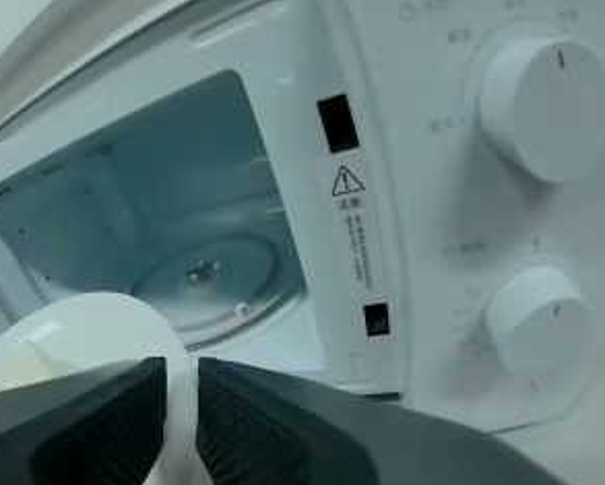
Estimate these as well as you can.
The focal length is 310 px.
What distance is the turntable at (205, 271) from the camera at in centimetres? Don't guess: give "N/A" if it isn't shown.
Answer:
It's about 33.4 centimetres away.
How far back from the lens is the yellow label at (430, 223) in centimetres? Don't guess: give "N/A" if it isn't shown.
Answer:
N/A
What is the distance between the camera and the spot at pixel (126, 209) in centimetres?
Answer:
About 42.2 centimetres.
